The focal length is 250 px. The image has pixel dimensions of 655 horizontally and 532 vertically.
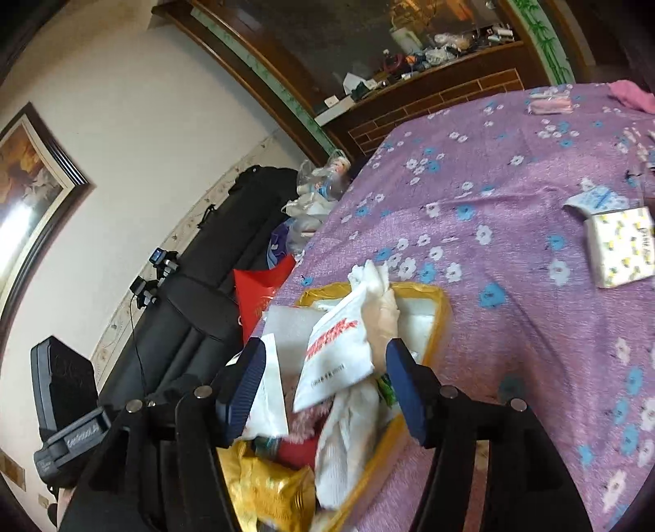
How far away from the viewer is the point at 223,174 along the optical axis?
1.350 metres

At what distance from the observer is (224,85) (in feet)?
4.221

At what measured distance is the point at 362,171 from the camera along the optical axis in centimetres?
52.4

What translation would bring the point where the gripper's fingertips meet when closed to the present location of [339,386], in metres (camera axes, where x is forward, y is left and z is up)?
(0.013, -0.008, -0.029)

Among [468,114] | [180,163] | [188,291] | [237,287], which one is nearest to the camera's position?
[468,114]

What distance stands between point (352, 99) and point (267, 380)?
1.340 metres

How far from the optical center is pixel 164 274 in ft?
3.465

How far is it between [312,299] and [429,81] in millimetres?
1075

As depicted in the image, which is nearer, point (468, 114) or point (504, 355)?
point (504, 355)

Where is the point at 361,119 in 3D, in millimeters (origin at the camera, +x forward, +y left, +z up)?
(1114, -190, 816)

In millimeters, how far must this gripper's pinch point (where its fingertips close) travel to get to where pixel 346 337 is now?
32

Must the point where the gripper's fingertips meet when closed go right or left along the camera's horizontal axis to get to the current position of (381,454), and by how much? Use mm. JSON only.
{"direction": "right", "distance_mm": 31}

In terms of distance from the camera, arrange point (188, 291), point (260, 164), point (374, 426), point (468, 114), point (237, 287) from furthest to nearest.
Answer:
point (260, 164)
point (188, 291)
point (237, 287)
point (468, 114)
point (374, 426)

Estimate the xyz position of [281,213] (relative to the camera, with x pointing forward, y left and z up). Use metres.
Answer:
(1.293, 0.227, 0.337)

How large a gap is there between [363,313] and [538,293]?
14.7 cm

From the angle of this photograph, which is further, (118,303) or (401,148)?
(118,303)

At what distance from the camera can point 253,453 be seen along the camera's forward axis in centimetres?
15.7

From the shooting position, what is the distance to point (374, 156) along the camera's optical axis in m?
0.541

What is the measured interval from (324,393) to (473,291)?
0.154m

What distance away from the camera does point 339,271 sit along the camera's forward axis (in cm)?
34.4

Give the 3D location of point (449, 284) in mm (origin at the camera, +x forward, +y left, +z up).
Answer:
(220, -118, -7)

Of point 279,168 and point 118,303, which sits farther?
point 279,168

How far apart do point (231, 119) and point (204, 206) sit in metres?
0.661

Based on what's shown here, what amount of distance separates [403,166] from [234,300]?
35.90 inches

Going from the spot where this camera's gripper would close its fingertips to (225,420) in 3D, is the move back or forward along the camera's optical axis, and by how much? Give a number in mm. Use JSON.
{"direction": "back", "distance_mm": 63}

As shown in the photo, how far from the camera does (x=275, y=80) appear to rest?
3.657 ft

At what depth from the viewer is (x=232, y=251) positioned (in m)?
1.152
